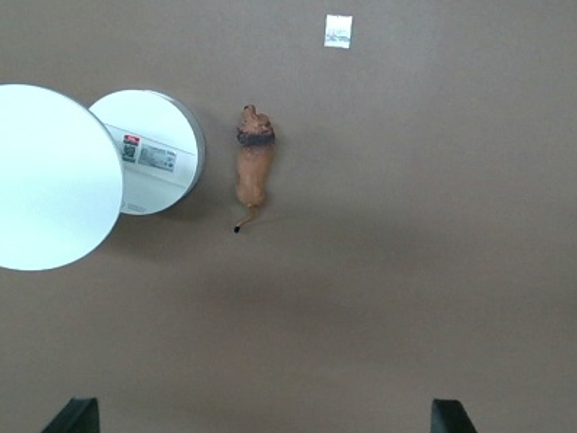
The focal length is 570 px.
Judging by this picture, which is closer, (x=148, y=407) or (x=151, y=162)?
(x=151, y=162)

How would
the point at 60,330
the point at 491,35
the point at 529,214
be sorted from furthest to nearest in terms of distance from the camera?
the point at 60,330 → the point at 529,214 → the point at 491,35

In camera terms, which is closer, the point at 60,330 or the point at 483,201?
the point at 483,201

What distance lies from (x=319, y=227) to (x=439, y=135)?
0.150m

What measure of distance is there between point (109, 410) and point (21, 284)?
0.544 feet

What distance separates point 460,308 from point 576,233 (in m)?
0.140

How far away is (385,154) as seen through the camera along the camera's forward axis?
0.553 metres

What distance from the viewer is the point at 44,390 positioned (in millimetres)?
617

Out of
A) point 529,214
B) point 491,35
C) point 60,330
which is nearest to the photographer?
point 491,35

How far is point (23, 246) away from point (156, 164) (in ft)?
0.650

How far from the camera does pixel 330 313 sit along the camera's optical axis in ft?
1.930

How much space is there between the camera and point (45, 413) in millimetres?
623

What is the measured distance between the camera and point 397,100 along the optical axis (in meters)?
0.541

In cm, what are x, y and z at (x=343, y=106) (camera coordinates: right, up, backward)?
(5.4, 10.7, -54.4)

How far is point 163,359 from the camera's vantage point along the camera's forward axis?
60.5 centimetres

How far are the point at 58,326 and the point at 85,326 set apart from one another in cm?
2.8

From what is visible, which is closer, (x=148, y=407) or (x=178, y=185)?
(x=178, y=185)

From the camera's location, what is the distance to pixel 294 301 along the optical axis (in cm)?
58.7

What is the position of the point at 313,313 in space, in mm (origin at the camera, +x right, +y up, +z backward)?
(26, -100, -589)

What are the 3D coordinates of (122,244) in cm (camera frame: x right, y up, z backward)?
(-16.9, -2.9, -58.0)

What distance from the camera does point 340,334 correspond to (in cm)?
59.3

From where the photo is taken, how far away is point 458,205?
0.561 meters

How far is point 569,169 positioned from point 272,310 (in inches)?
13.02
